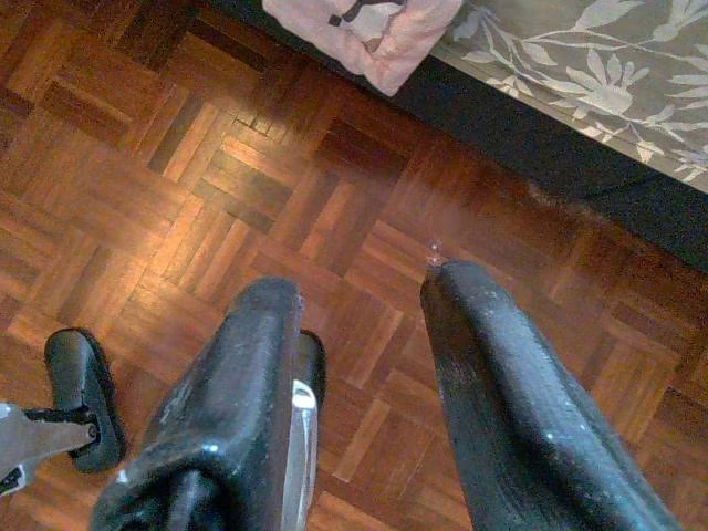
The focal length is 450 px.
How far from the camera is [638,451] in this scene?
27.30 inches

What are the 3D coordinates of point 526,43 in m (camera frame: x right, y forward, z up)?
(0.169, 0.416, 0.209)

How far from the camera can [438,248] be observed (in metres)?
0.68

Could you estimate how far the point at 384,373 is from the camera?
67.1 centimetres

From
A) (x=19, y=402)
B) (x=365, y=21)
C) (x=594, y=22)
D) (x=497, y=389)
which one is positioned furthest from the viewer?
(x=19, y=402)

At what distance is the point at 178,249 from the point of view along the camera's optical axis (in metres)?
0.66

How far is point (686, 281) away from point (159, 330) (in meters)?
0.82

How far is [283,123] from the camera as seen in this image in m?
0.67

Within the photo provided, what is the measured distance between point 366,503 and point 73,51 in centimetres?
81.1

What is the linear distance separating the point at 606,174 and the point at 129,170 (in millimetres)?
663

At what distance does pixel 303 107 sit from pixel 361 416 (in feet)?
1.55

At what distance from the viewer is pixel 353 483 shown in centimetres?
67.1

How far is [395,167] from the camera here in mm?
673

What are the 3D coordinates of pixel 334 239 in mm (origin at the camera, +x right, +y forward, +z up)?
(-21, 671, 37)

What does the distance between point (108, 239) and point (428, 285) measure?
0.67 metres

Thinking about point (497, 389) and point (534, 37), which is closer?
point (497, 389)

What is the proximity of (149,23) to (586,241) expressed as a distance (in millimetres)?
745

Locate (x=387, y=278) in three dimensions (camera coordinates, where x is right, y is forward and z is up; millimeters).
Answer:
(59, 675, -22)

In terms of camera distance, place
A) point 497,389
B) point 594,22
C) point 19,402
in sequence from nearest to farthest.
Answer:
point 497,389
point 594,22
point 19,402

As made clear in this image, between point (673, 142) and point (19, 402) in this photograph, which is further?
point (19, 402)

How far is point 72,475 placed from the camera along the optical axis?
2.079ft

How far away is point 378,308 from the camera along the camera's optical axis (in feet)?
2.21

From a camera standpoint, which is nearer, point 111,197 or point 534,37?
point 534,37
